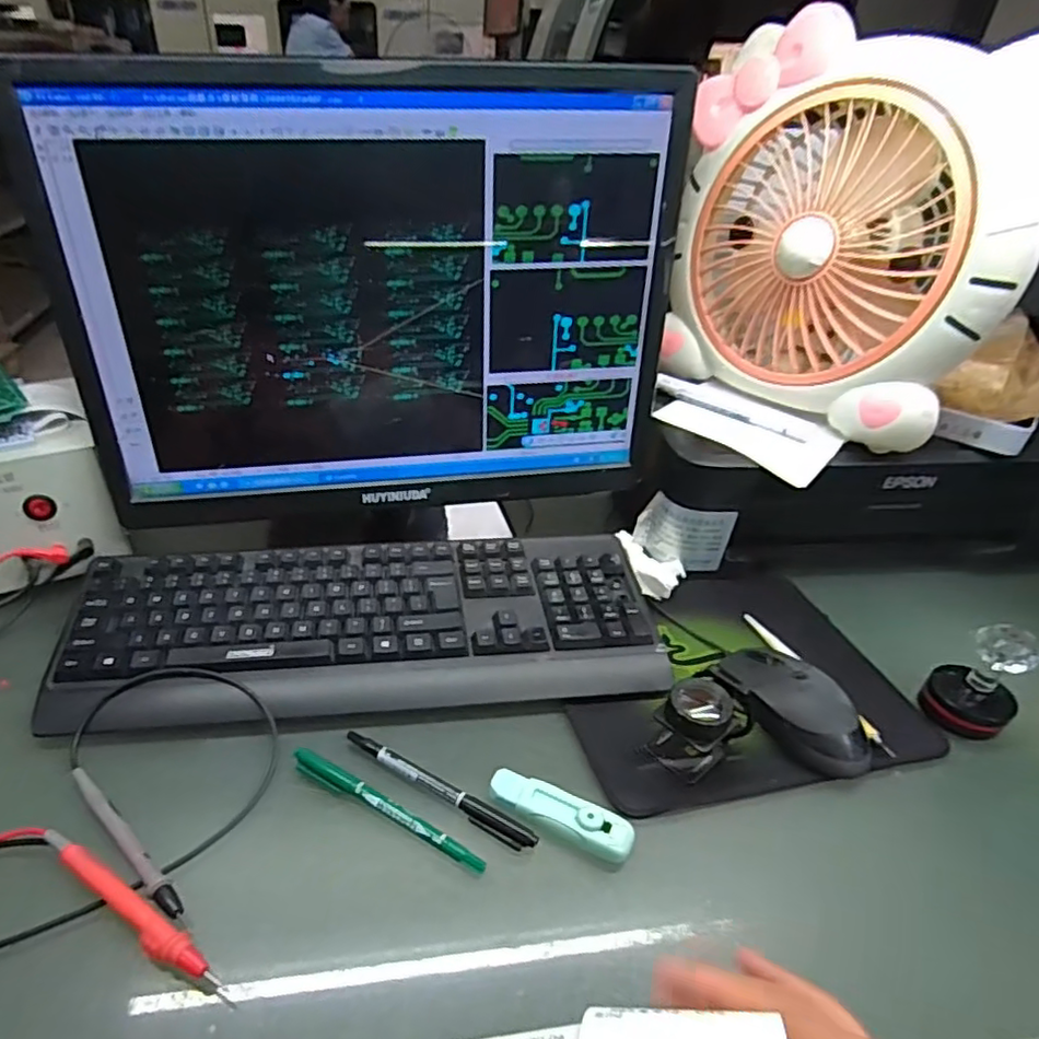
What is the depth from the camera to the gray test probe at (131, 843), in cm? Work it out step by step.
Opposite edges: (73, 768), (178, 920)
Physical span across the line of sight ≈ 10.5 cm
Span in pixels = √((178 − 73)² + (920 − 768)²) = 185 px
Focal length ≈ 650 px
Depth = focal length × physical span / span in pixels = 650 × 10.5 / 185 = 36.9 cm
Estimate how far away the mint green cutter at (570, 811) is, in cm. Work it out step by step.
Opposite edges: (490, 778), (632, 849)
Physical span across the line of sight ≈ 9.5 cm
Span in pixels = √((632 − 490)² + (849 − 778)²) = 159 px
Depth = focal length × physical span / span in pixels = 650 × 9.5 / 159 = 38.8 cm
